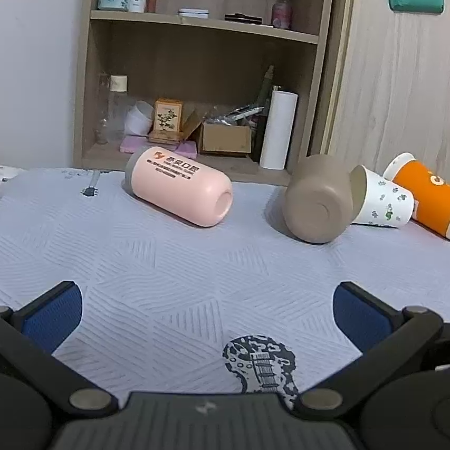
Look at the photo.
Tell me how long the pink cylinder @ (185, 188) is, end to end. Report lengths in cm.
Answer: Probably 12.3 centimeters.
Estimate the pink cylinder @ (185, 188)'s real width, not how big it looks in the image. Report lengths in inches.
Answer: 2.3 inches
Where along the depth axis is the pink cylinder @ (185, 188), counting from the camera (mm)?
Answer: Roughly 396 millimeters.
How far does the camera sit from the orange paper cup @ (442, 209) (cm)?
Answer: Approximately 45.4 centimeters.
